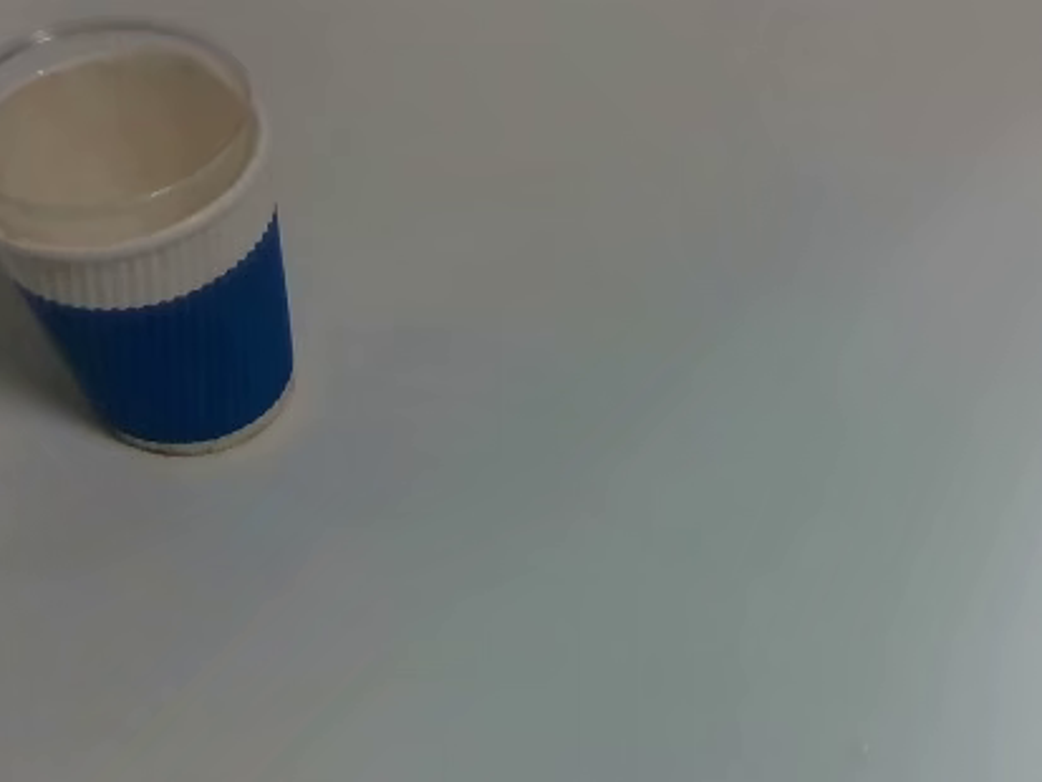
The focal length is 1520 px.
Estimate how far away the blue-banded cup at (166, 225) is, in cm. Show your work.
True span ≈ 6.6 cm
Edges: (14, 281), (270, 188)
Apparent span = sqrt((270 - 14)^2 + (281 - 188)^2) = 272 px
Distance from the camera = focal length * true span / apparent span = 1520 * 6.6 / 272 = 36.9 cm
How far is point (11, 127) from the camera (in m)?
0.372
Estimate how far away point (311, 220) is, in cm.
49.4
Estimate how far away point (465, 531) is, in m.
0.422
